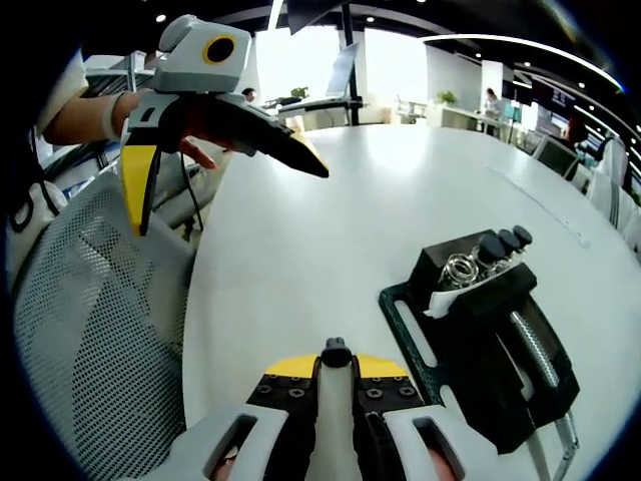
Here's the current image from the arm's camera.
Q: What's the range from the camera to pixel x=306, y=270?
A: 18.5 cm
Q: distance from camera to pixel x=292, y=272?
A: 18.4 cm
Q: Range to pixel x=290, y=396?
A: 6.5 cm
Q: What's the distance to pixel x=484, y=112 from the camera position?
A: 275.1 cm
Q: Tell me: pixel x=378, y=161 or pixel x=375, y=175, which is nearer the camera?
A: pixel x=375, y=175
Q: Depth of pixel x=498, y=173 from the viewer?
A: 35.0 cm
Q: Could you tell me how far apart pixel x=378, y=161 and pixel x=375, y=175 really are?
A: 7.1 cm
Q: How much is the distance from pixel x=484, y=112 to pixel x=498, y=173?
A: 456.6 cm
